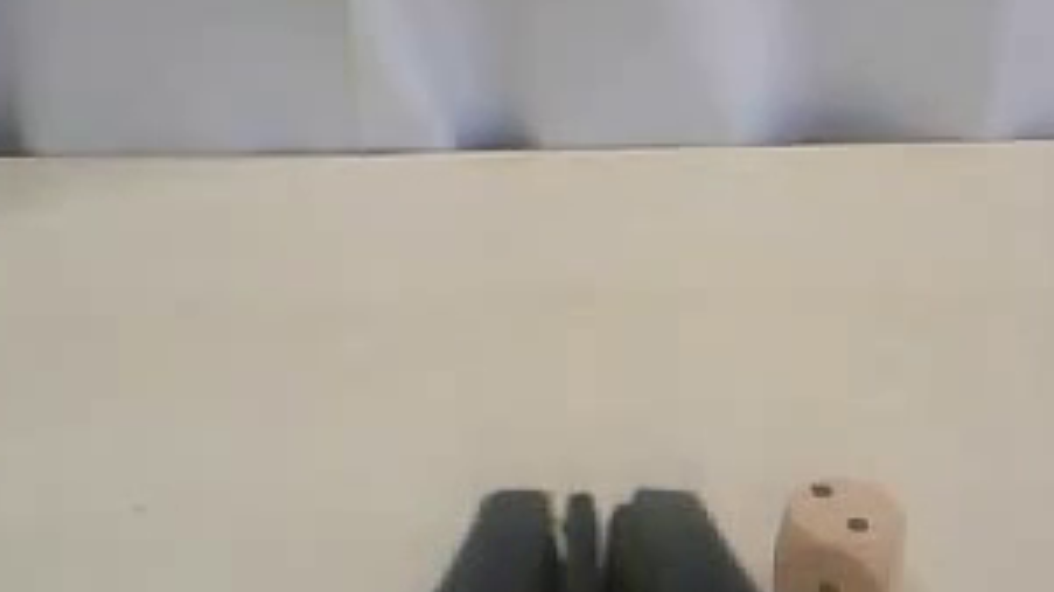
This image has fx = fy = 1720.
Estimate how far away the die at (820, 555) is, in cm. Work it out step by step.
Real size ≈ 3.0 cm
Endpoints: (775, 549), (896, 566)
Apparent size = √((896 - 775)² + (566 - 549)²) = 122 px
Depth = focal length · real size / apparent size = 1720 · 3.0 / 122 = 42.3 cm
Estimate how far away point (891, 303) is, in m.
0.583
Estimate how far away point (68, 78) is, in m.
0.679
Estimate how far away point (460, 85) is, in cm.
68.3
